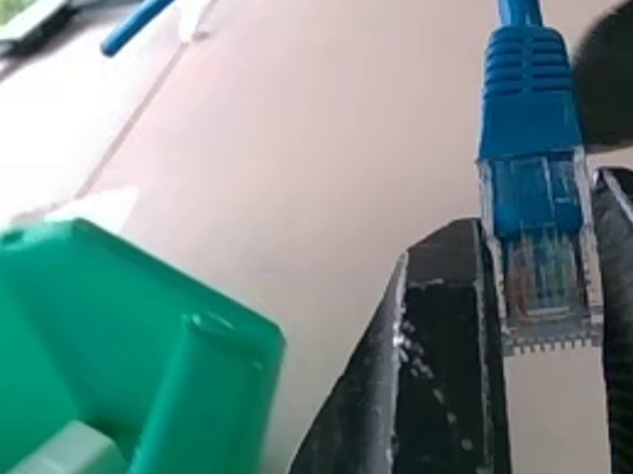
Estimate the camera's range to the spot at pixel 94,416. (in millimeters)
It's 297 mm away.

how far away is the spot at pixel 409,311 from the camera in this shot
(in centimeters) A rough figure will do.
That's 8 cm.

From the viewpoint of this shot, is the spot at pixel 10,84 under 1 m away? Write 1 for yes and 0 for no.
1

